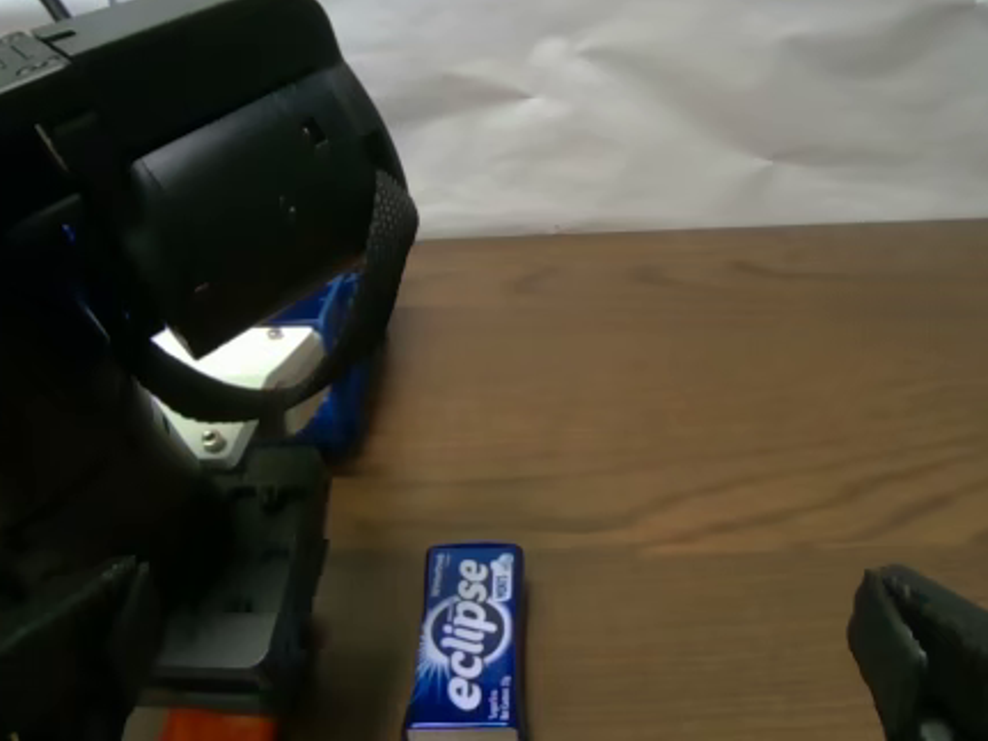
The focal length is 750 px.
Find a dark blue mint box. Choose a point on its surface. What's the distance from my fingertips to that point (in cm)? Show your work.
Where the fingertips would meet: pixel (513, 566), depth ≈ 9.9 cm
Dark blue mint box: pixel (466, 705), depth ≈ 24.2 cm
Ahead = object depth − fingertip depth = 24.2 − 9.9 = 14.3 cm
Right of the fingertips ≈ -1.5 cm
Down from the fingertips ≈ 8.9 cm
Total distance = √(ahead² + right² + down²) = √(14.3² + (-1.5)² + 8.9²) = 16.9 cm
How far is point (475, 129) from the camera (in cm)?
56.5
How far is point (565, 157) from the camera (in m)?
0.57
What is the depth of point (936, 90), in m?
0.55
